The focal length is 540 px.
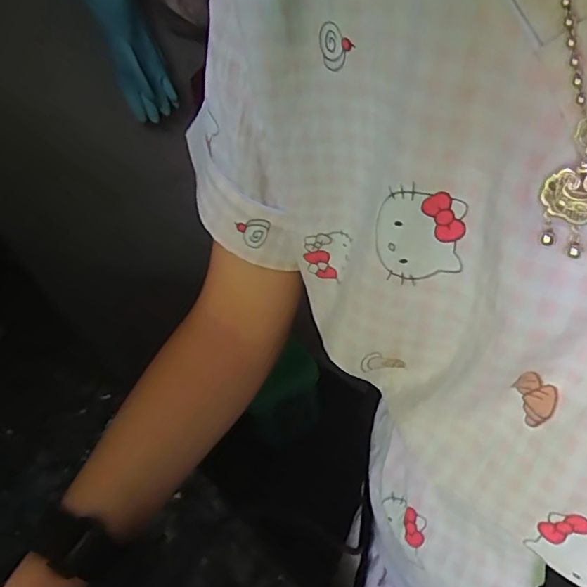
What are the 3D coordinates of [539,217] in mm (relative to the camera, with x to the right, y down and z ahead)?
(85, -26, 177)

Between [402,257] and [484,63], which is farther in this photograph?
[402,257]

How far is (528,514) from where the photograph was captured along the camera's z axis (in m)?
0.234

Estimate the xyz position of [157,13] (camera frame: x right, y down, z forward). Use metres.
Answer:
(-0.301, -0.621, 1.175)

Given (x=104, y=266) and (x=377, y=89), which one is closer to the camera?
(x=377, y=89)

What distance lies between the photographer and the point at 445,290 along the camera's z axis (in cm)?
22.6

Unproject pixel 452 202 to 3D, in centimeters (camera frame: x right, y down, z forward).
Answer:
(6.2, -3.6, 20.3)

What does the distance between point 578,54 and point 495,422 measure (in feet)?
0.510

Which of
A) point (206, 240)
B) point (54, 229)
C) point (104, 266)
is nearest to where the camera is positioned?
point (54, 229)

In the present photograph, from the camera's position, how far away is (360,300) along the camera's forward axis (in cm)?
24.8

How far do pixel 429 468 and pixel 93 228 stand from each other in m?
1.163

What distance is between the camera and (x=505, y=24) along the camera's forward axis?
0.535 feet

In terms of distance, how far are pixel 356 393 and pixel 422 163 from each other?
1.241ft

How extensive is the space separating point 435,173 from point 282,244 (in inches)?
5.16

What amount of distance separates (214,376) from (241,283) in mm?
61

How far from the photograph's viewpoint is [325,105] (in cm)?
24.8

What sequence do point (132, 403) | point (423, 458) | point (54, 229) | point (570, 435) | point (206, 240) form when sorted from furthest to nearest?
point (206, 240) > point (54, 229) > point (132, 403) > point (423, 458) > point (570, 435)

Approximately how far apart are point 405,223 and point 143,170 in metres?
1.204

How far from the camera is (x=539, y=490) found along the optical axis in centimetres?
22.4

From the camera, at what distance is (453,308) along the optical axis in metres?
0.229

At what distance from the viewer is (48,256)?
3.847 ft

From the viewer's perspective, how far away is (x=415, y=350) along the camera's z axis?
25.4 centimetres

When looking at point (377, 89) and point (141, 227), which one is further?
point (141, 227)
